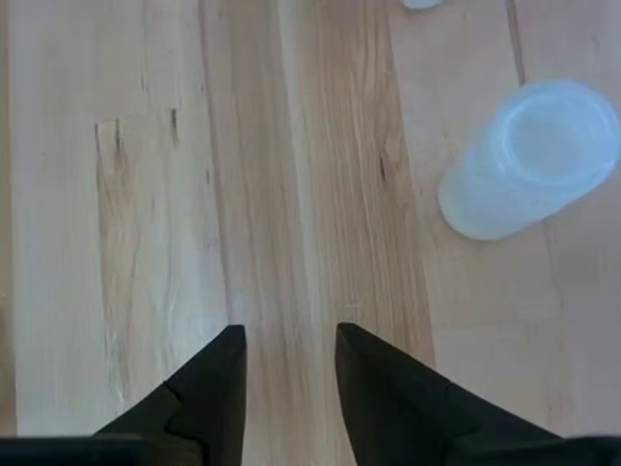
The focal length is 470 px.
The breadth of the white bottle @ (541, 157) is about 3 centimetres.
